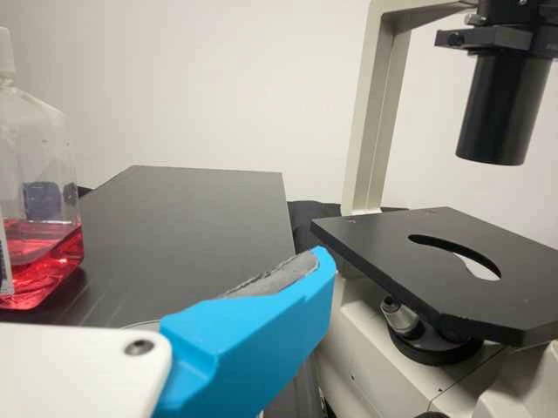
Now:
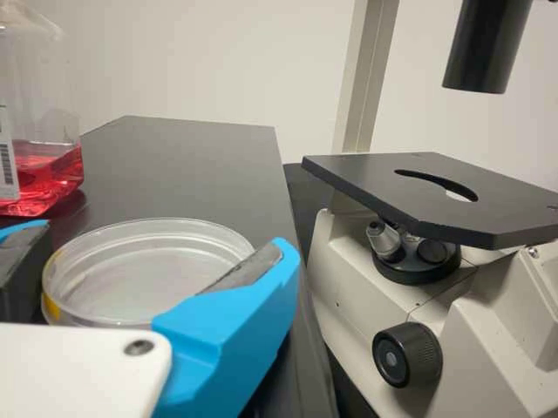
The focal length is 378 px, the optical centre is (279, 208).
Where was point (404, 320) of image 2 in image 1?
[425, 409]
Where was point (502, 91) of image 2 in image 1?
[521, 162]
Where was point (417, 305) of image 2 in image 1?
[439, 391]
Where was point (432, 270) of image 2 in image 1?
[454, 349]
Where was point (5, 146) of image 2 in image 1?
out of view
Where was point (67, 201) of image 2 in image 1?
[67, 283]
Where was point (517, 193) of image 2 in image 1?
[542, 265]
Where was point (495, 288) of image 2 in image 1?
[525, 381]
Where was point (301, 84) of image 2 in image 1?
[308, 123]
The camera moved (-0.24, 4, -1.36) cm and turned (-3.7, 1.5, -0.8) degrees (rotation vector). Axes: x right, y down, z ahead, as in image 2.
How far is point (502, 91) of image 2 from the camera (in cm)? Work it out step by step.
Same point in image 1: (521, 162)
Lens distortion: small
Without the rotation = (521, 162) rotated by (3.7, -1.5, 0.8) degrees = (510, 141)
Parallax in y = 141 - 91 = 50 px
Pixels from centre = 141 - 208 = -67 px
Depth = (focal length · move down - pixels from centre · move ahead) / parallax = (378 · 4 - (-67) · (-1.36)) / 50 = (1512 - 91.12) / 50 = 1420.88 / 50 = 28.4 cm
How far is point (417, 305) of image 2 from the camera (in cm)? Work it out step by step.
Same point in image 1: (439, 391)
Lens distortion: small
Without the rotation = (439, 391) rotated by (3.7, -1.5, 0.8) degrees = (421, 362)
Parallax in y = 362 - 305 = 57 px
Pixels from centre = 362 - 208 = 154 px
Depth = (focal length · move down - pixels from centre · move ahead) / parallax = (378 · 4 - 154 · (-1.36)) / 57 = (1512 - (-209.44)) / 57 = 1721.44 / 57 = 30.2 cm
